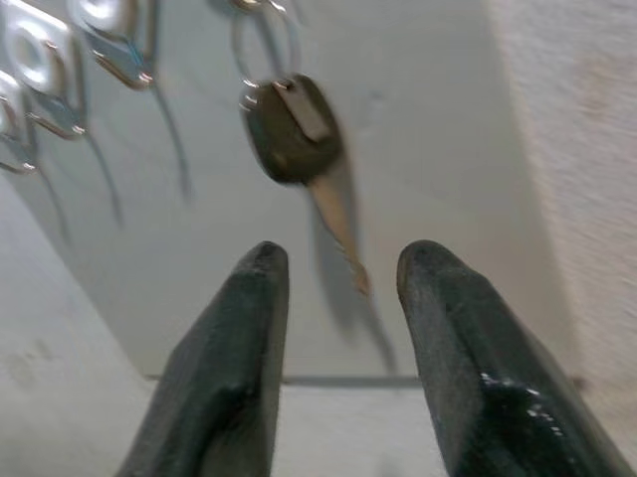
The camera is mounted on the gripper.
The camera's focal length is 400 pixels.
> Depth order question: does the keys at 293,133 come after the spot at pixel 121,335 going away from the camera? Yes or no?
no
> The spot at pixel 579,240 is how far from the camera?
I'd estimate 4.5 inches.
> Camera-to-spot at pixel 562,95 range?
4.0 inches or so.
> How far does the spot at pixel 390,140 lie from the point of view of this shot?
Depth: 4.9 inches.
